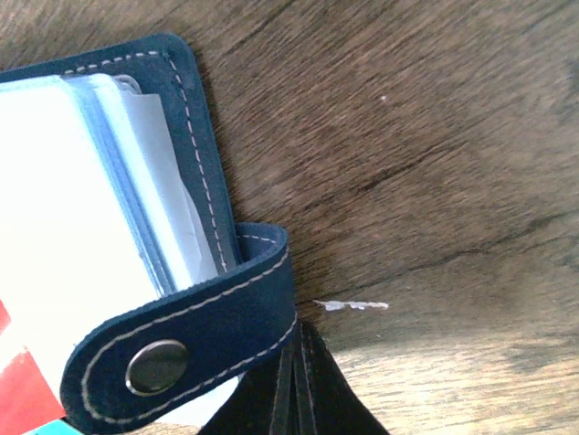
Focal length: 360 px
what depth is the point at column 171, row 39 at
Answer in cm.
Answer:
~6.4cm
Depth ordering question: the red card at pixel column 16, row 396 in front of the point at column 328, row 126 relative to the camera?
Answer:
No
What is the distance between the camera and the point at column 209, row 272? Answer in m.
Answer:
~0.079m
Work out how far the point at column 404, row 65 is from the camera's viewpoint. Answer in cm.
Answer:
~6.0cm
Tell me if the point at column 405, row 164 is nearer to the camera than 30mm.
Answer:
No
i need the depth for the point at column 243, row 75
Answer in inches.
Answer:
~2.6in
